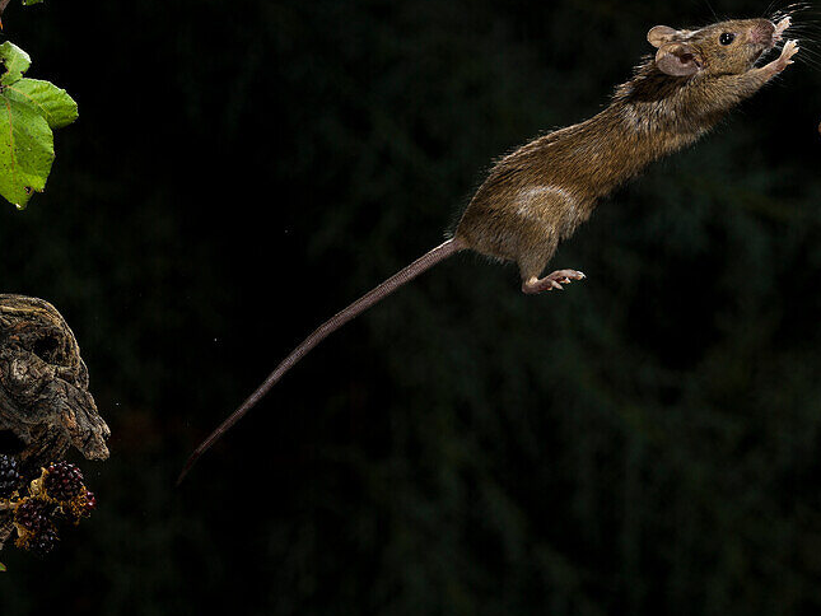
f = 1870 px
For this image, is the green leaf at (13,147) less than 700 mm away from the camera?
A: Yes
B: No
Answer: A
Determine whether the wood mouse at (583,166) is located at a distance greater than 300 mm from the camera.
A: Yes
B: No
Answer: A
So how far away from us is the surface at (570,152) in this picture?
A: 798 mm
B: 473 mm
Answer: B
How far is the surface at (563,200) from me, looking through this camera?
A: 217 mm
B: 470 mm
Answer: B
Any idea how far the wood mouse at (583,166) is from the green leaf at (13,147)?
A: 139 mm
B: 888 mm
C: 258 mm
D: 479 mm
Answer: A
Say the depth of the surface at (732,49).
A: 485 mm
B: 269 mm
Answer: A
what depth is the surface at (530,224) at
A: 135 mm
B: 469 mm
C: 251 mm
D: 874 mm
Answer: B
